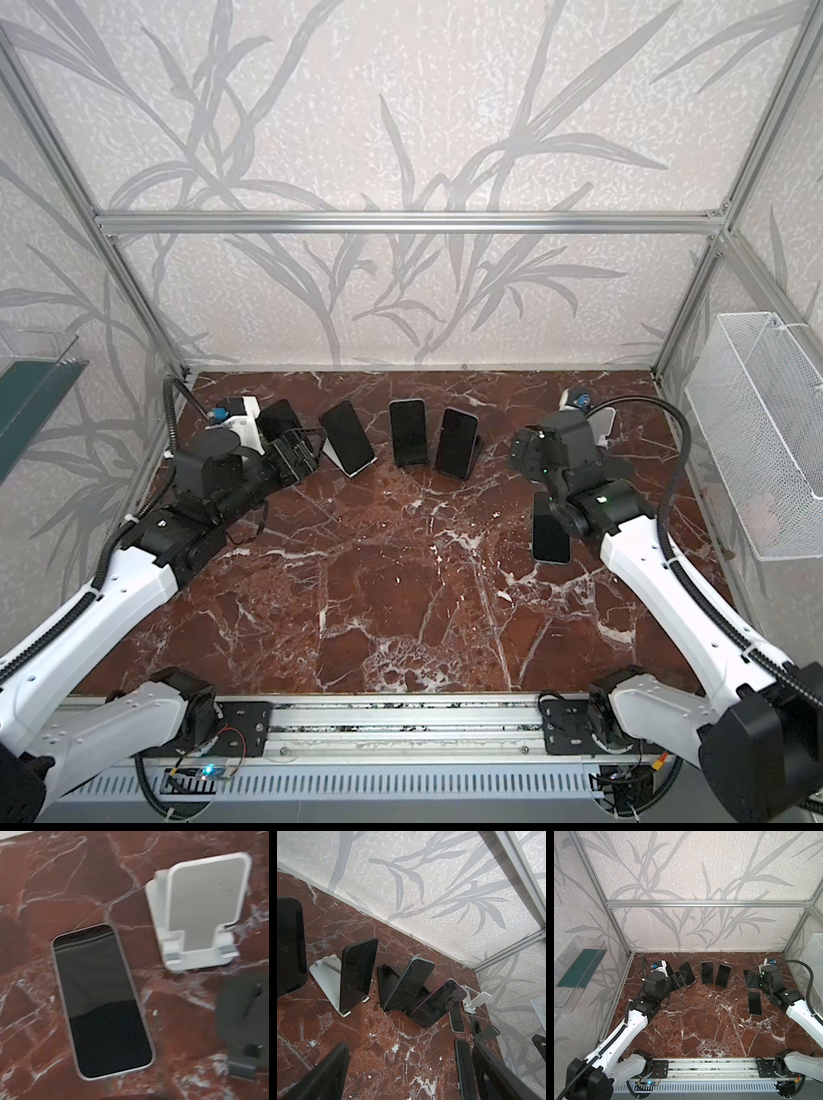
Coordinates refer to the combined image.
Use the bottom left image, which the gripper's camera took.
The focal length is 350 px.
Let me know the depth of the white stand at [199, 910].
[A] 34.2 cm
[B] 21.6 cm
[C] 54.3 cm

[A] 34.2 cm

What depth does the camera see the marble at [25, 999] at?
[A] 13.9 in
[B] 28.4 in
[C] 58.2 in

[A] 13.9 in

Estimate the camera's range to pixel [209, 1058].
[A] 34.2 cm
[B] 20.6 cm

[A] 34.2 cm

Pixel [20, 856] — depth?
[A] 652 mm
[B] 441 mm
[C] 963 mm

[B] 441 mm

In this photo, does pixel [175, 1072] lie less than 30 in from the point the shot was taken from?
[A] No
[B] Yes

[B] Yes

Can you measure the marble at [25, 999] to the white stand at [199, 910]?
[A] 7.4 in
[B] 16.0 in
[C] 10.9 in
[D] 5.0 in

[A] 7.4 in

